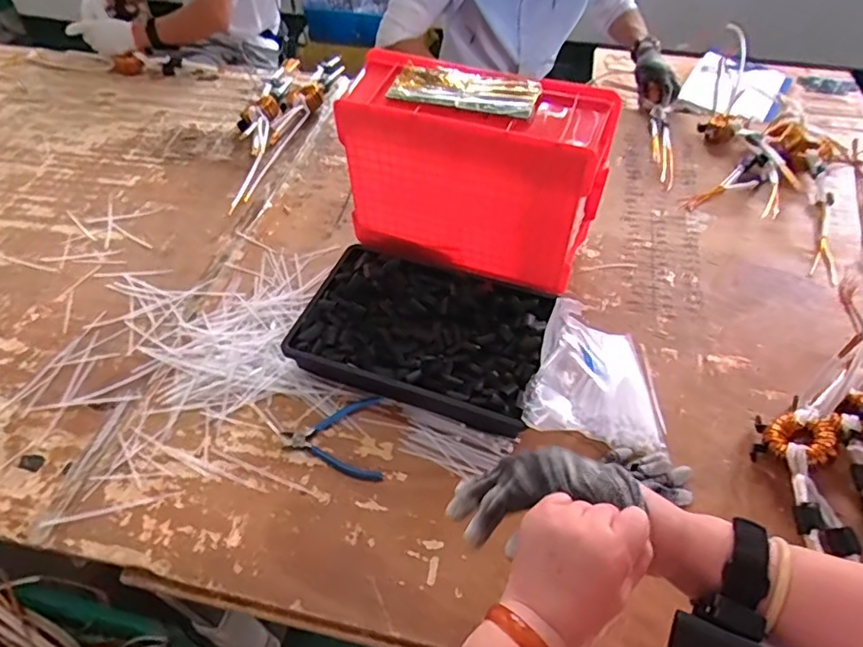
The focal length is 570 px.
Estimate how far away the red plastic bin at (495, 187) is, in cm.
92.6
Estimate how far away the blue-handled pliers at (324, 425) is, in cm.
78.1
